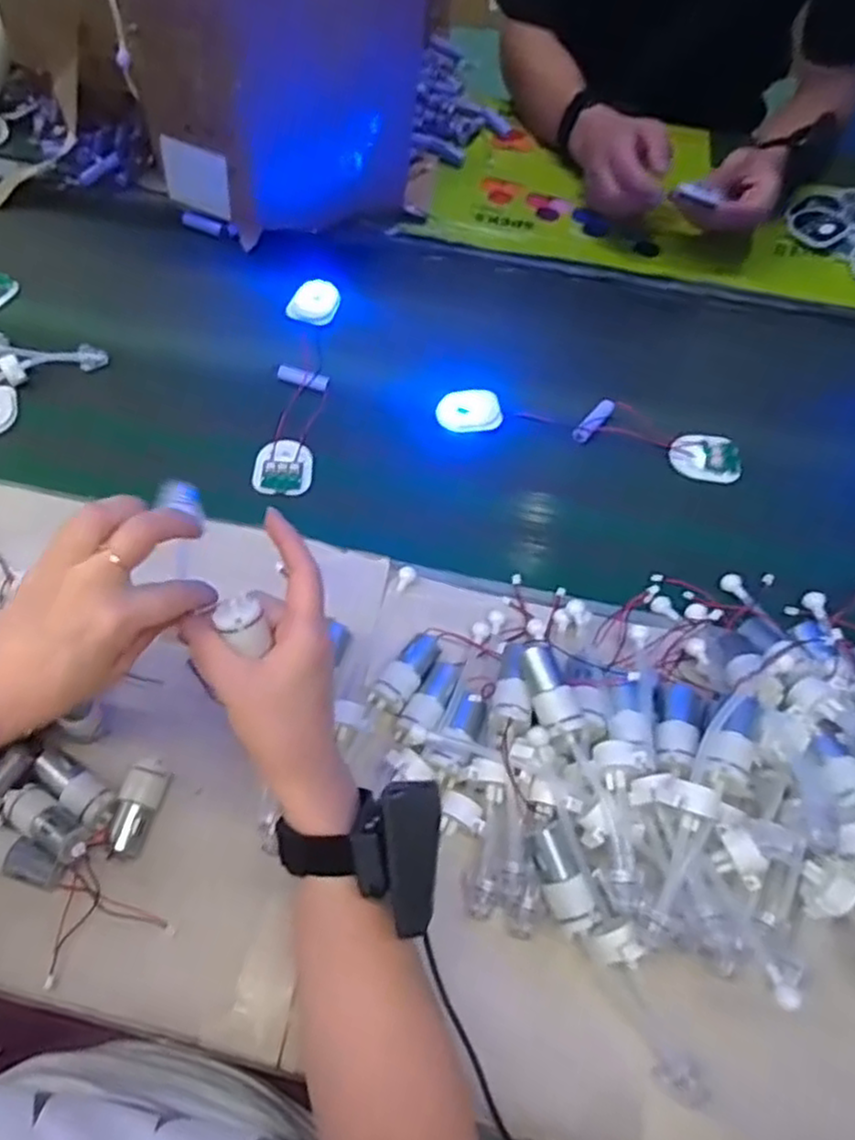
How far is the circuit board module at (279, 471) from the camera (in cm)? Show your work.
Endpoints: (253, 468), (313, 468)
True size ≈ 5.4 cm
Apparent size = 313 - 253 = 60 px
Focal length ≈ 710 px
Depth = focal length * true size / apparent size = 710 * 5.4 / 60 = 63.9 cm
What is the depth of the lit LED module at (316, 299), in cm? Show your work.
Endpoints: (287, 304), (340, 303)
True size ≈ 5.5 cm
Apparent size = sqrt((340 - 287)^2 + (304 - 303)^2) = 53 px
Depth = focal length * true size / apparent size = 710 * 5.5 / 53 = 73.7 cm
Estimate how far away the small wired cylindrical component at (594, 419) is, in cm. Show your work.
Endpoints: (614, 401), (575, 442)
True size ≈ 5.2 cm
Apparent size = sqrt((614 - 575)^2 + (442 - 401)^2) = 57 px
Depth = focal length * true size / apparent size = 710 * 5.2 / 57 = 64.8 cm
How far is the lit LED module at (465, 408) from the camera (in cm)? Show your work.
Endpoints: (435, 411), (502, 411)
True size ≈ 6.3 cm
Apparent size = 502 - 435 = 67 px
Depth = focal length * true size / apparent size = 710 * 6.3 / 67 = 66.8 cm
